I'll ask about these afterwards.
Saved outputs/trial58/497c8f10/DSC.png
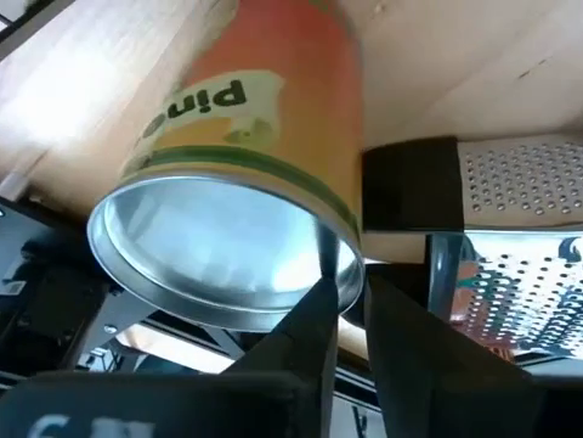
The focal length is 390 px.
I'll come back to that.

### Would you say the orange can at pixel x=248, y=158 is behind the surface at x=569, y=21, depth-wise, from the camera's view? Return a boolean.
False

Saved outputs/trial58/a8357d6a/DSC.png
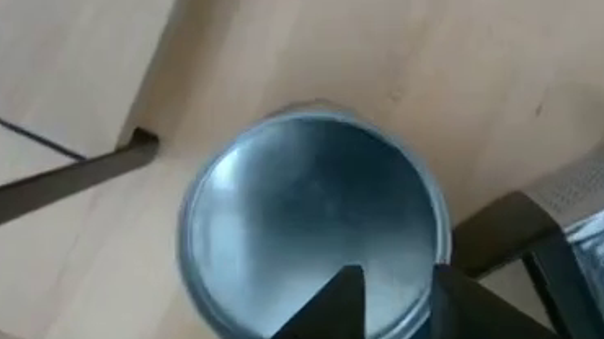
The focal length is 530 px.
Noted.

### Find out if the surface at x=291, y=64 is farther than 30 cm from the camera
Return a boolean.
False

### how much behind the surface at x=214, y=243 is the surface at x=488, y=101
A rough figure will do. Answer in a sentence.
The surface at x=488, y=101 is 9 cm farther back.

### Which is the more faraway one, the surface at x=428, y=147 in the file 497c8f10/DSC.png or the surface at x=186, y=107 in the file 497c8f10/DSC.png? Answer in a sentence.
The surface at x=428, y=147 in the file 497c8f10/DSC.png is more distant.

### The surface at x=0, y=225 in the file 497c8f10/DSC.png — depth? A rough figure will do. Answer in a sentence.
The depth is 22 cm.

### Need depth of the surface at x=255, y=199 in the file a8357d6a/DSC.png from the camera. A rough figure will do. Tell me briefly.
12 cm, roughly.

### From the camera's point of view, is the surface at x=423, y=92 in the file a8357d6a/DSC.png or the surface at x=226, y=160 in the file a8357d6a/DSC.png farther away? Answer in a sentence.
The surface at x=423, y=92 in the file a8357d6a/DSC.png is the more distant one.

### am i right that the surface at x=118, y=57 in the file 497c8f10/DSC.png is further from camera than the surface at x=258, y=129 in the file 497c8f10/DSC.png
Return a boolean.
True

